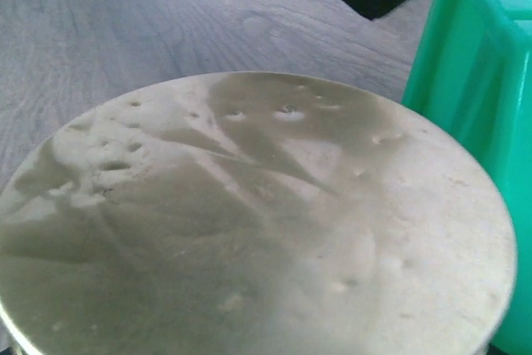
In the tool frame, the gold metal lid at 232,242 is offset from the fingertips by 3 mm to the left, 43 mm up and 28 mm back.
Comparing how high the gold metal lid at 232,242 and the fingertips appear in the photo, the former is higher.
